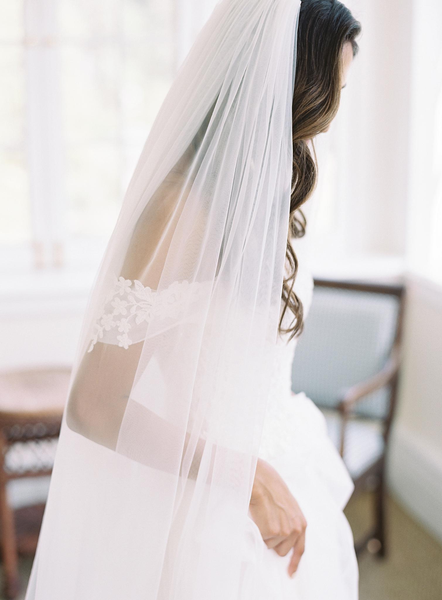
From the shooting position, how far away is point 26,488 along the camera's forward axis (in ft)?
7.92

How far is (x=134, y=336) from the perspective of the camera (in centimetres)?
82

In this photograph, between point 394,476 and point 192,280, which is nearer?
point 192,280

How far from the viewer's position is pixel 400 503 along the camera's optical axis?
2.49 metres

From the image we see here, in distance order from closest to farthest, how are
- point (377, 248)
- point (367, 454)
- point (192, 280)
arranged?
point (192, 280) → point (367, 454) → point (377, 248)

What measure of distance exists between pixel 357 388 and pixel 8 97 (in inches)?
70.9

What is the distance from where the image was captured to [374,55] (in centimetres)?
264

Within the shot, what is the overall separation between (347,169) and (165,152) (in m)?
2.12

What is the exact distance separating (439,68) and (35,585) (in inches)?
97.4

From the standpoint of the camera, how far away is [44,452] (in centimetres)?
222

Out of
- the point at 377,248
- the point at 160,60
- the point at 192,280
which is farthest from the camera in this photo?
the point at 377,248

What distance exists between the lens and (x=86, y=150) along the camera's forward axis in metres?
2.44

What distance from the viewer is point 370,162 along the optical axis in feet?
9.05

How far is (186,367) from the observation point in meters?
0.84

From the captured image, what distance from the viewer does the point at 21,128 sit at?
236cm

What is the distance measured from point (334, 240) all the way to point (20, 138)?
5.10ft

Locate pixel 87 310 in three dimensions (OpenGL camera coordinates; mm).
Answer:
(-213, -18, -905)

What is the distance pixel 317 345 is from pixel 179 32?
4.70ft

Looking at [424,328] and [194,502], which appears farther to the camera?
[424,328]

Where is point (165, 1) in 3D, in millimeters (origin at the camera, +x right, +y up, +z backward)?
(-231, 1256, -2375)

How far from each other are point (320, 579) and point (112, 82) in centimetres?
209

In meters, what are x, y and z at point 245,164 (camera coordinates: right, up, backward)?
(0.04, 0.20, -0.84)

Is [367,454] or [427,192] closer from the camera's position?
[367,454]
